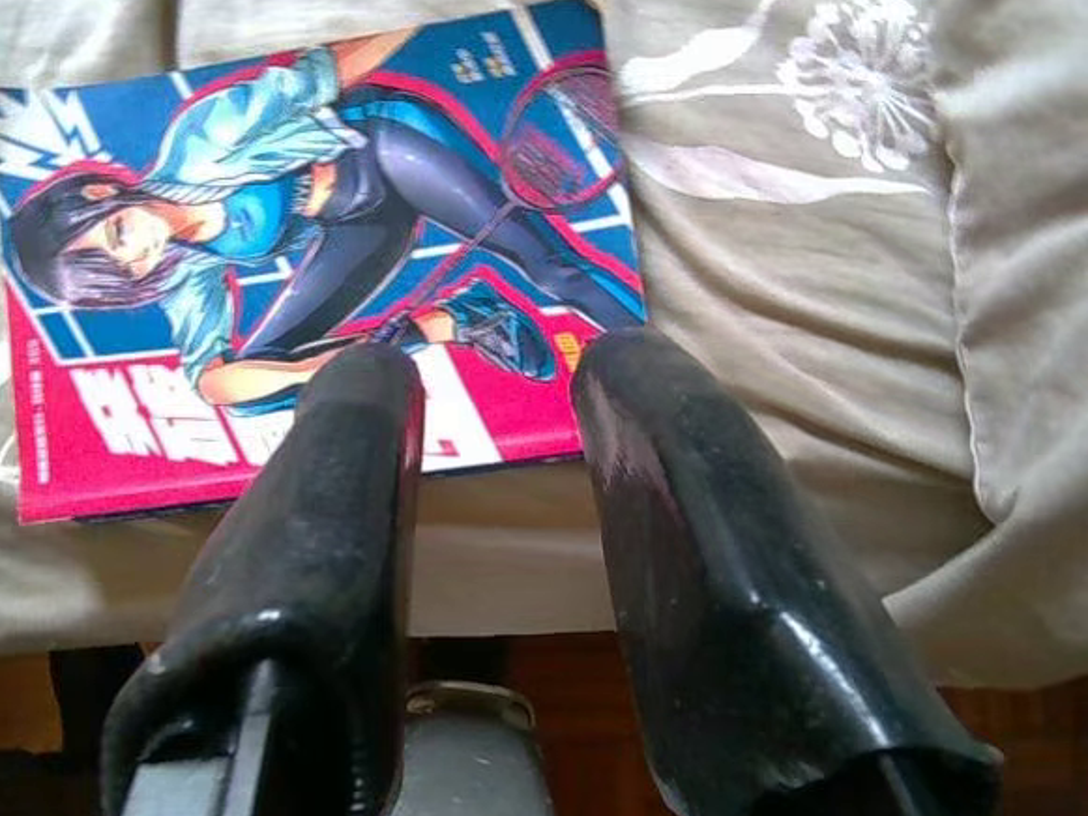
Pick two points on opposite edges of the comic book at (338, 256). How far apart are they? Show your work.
Actual size ≈ 20.4 cm
Edge pixels: (6, 300), (630, 219)
Apparent size = √((630 − 6)² + (300 − 219)²) = 629 px
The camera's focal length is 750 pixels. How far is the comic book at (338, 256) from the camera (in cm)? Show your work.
Distance = focal length × actual size ÷ apparent size = 750 × 20.4 ÷ 629 = 24.3 cm
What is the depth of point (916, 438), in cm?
22.3
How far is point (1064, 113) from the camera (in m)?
0.185
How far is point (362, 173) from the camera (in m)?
0.242
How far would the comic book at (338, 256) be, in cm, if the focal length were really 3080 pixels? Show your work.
Distance = focal length × actual size ÷ apparent size = 3080 × 20.4 ÷ 629 = 99.9 cm
